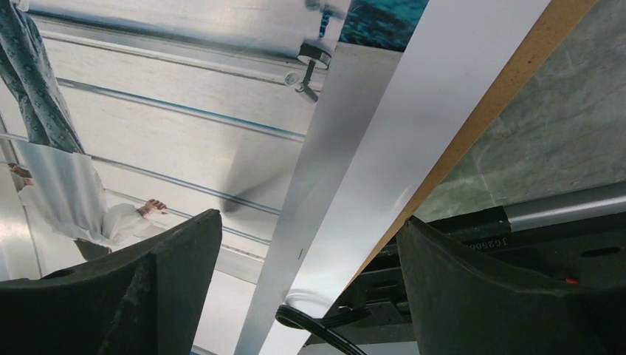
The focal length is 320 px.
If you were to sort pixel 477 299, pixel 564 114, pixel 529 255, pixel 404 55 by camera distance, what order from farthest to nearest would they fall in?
pixel 529 255
pixel 564 114
pixel 404 55
pixel 477 299

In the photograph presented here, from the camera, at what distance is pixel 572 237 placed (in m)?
0.16

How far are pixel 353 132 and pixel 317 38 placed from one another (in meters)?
0.03

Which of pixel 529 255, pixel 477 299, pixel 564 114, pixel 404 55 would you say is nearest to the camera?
pixel 477 299

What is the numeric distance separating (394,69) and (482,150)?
6.7 cm

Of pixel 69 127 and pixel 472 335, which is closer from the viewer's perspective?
pixel 472 335

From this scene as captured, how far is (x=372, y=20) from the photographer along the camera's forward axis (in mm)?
93

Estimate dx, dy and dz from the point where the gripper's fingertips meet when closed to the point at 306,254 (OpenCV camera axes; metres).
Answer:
(0.000, 0.021, 0.013)

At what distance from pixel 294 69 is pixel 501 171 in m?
0.10

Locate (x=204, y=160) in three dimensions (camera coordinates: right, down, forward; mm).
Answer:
(-50, -7, 139)

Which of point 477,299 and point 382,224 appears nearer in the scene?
point 477,299

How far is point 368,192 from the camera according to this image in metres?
0.13

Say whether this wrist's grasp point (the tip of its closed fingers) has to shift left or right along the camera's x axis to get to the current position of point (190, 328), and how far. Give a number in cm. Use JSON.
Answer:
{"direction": "left", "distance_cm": 4.0}

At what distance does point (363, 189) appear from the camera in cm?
12.7

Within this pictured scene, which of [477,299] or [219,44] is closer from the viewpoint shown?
[477,299]

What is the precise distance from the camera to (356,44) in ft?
0.32

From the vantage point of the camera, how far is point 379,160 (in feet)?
0.38

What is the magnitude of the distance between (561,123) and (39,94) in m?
0.22

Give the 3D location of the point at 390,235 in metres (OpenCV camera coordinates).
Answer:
(0.032, 0.026, 0.141)

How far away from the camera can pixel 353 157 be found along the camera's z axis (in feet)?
0.39

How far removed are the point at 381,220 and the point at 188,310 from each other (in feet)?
0.27

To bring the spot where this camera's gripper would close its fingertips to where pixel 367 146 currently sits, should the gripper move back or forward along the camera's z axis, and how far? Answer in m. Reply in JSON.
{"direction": "back", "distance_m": 0.034}

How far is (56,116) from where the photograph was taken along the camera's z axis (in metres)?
0.14

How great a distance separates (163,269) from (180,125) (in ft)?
0.20

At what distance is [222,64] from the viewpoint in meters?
0.11

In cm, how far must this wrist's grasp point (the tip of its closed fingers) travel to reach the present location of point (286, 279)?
5.2

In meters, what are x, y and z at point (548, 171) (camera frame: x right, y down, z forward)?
(0.103, -0.002, 0.142)
